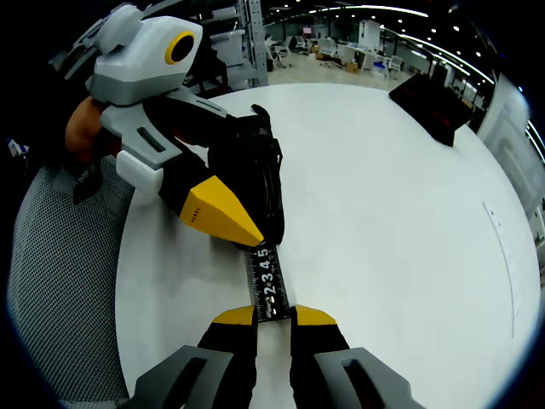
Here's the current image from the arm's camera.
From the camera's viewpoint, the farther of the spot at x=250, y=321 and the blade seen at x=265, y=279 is the blade seen at x=265, y=279.
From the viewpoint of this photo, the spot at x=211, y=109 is 147 mm away.
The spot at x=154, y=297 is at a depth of 128 mm.
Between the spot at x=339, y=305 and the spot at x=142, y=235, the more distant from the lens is the spot at x=142, y=235.
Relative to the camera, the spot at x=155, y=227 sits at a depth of 167 mm.
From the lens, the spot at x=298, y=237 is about 149 mm away.
